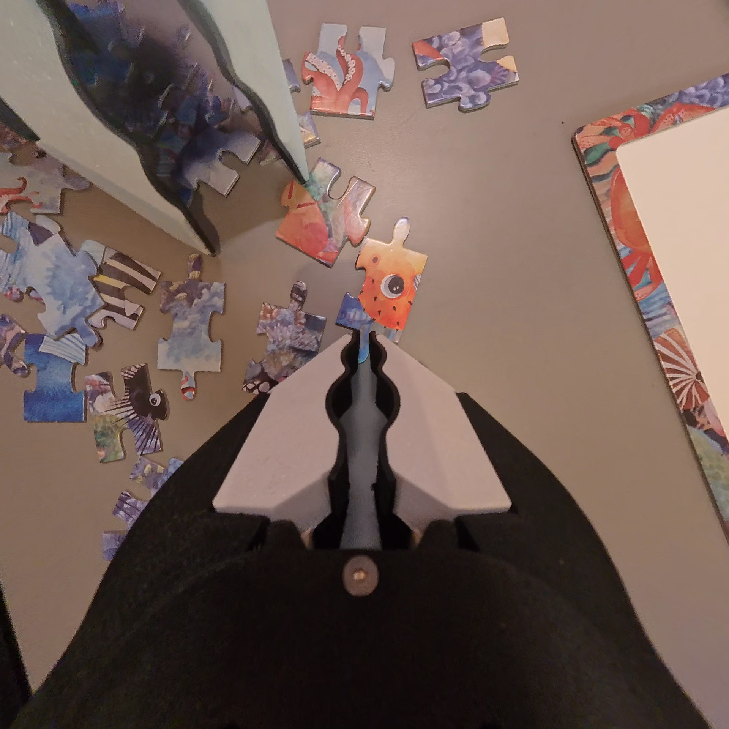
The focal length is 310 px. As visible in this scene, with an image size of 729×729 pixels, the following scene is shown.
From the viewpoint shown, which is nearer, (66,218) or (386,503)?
(386,503)

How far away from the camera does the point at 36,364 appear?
0.541 ft

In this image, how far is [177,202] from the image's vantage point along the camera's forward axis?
0.421 feet

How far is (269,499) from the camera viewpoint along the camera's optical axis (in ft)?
0.21

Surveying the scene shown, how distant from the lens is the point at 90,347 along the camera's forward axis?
0.539 feet

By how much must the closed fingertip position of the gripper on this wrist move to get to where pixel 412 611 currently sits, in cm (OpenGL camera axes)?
(0.7, -5.2, 10.7)

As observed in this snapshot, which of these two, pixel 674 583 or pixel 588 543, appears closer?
pixel 588 543

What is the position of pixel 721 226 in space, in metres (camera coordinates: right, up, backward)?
(0.170, 0.065, -0.146)

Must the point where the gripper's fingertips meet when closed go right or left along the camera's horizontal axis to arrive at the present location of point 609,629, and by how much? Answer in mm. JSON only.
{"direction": "right", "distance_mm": 37}

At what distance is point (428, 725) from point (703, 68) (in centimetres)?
26.8

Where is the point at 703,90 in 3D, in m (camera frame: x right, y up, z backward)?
(0.163, 0.132, -0.147)

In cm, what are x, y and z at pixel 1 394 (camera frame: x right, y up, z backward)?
(-19.7, -1.6, -16.6)

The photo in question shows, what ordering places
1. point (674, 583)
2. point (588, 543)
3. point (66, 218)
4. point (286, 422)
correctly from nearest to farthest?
point (588, 543) < point (286, 422) < point (674, 583) < point (66, 218)

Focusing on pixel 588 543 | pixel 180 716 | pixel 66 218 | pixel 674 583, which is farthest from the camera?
pixel 66 218

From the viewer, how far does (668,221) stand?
147mm

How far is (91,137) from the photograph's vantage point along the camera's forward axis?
0.337ft

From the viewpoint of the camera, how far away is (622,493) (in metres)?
0.14

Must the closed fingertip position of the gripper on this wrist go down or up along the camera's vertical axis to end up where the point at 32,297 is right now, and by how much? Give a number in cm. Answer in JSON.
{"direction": "up", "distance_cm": 2.2}

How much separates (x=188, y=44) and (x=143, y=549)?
0.24 meters

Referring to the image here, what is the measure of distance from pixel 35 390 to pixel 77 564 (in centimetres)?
9.4

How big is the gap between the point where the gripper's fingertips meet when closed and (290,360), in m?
0.04

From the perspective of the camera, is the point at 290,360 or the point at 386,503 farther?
the point at 290,360

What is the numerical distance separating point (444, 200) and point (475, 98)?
0.05 m

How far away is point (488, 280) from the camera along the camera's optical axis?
152 millimetres

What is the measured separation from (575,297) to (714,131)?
10.3 centimetres

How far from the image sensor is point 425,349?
153mm

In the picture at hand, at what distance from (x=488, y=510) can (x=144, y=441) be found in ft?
0.56
